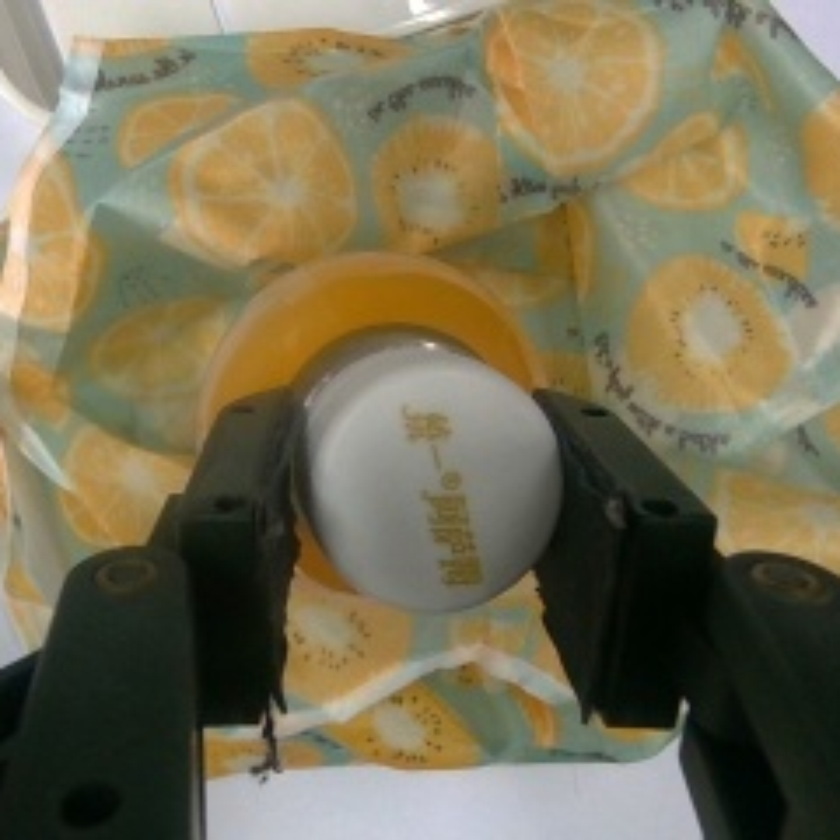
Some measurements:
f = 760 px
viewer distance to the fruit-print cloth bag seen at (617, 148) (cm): 21.4
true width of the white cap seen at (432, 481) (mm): 31
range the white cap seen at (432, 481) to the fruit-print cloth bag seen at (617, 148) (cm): 16.5
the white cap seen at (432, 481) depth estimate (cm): 8.9
